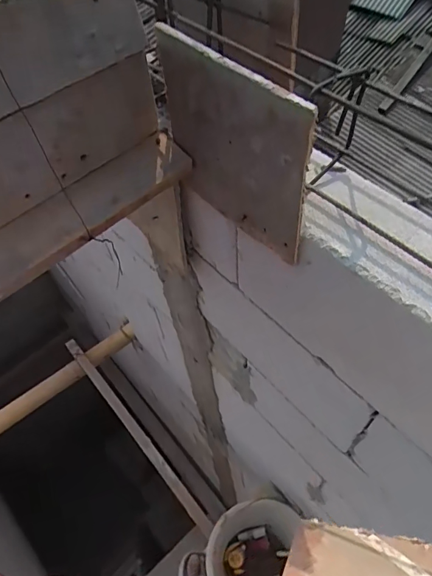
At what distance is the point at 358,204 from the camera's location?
1.439ft

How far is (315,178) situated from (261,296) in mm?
191

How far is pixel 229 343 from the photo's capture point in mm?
802

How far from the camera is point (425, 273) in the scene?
0.39 metres

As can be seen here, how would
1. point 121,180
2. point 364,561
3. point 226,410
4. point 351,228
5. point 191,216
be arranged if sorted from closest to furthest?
point 364,561, point 351,228, point 121,180, point 191,216, point 226,410

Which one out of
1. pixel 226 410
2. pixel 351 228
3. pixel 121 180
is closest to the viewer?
pixel 351 228

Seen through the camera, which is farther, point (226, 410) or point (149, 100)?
point (226, 410)

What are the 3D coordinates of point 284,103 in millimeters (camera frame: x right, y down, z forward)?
(52, -140, 339)

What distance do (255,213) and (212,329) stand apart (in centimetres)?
41.8

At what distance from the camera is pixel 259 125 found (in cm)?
37.3

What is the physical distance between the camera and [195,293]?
780 mm

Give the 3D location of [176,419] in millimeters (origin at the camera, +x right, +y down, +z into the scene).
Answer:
(-202, 678, 2298)

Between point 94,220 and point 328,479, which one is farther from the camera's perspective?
point 328,479

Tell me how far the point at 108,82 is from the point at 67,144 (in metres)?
0.07

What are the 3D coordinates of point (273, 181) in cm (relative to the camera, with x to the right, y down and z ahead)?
(5.2, -9.6, 40.4)

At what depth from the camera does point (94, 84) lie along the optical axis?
40.3 centimetres

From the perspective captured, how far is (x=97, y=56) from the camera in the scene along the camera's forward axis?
380mm

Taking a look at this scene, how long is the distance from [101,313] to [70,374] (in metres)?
0.62

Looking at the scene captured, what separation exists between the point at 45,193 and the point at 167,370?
171.3 cm

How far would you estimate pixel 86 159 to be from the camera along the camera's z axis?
454 millimetres

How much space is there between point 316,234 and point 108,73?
240 millimetres

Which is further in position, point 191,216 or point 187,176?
point 191,216

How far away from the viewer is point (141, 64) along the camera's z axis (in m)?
0.43
